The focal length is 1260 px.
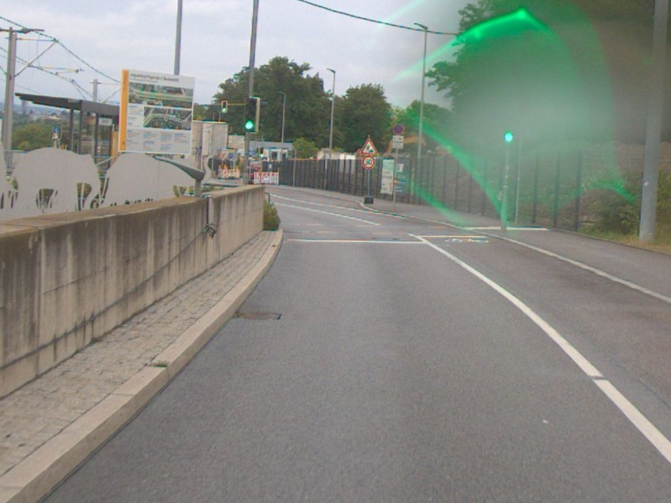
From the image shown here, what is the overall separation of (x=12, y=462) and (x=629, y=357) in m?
6.04

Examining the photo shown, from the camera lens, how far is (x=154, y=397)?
8.44 m

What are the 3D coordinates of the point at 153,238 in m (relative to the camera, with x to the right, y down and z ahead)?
(-1.77, -0.13, 12.46)

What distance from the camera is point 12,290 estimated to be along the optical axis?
7.62 m

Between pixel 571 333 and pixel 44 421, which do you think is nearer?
pixel 44 421

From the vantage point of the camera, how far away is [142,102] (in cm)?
4896

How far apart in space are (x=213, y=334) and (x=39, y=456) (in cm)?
519

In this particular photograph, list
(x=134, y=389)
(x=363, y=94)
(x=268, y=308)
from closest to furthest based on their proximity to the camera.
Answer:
(x=134, y=389) → (x=268, y=308) → (x=363, y=94)

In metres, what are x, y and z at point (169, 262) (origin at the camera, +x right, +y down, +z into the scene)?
(-1.74, 0.11, 13.56)

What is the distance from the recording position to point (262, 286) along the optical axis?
16.7 metres

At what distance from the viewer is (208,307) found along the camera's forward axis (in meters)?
13.0

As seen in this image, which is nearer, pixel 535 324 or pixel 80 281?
pixel 80 281

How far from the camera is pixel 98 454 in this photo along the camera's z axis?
6781 mm

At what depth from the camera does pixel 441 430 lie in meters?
7.60

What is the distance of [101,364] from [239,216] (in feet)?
40.5

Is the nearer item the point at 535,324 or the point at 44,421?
the point at 44,421

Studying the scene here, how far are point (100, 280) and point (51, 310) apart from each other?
153cm

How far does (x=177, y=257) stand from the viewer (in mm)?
14198

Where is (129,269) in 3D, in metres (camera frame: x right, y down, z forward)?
(-1.80, 0.14, 11.29)

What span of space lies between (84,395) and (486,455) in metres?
2.56

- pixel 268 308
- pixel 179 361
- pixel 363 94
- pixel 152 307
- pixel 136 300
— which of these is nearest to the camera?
pixel 179 361

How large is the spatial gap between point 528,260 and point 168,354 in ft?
44.1

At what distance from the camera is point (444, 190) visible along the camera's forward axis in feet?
175
